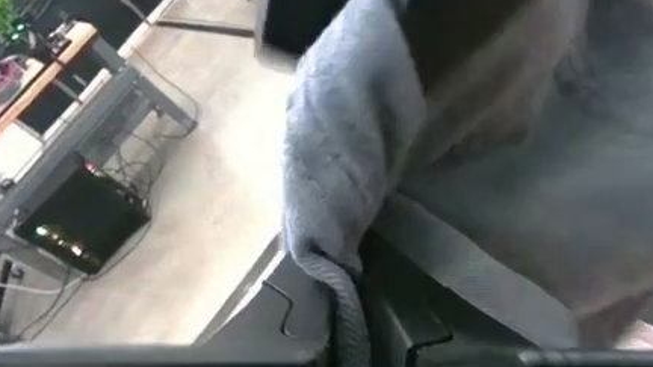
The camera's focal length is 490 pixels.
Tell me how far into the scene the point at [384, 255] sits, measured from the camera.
8.8 cm
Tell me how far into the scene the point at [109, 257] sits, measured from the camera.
267.1 cm
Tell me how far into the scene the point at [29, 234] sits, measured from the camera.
242.3 cm
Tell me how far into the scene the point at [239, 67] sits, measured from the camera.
311.1 cm
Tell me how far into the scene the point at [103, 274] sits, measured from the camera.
262.7 cm
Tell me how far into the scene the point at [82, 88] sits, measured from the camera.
294.8 cm
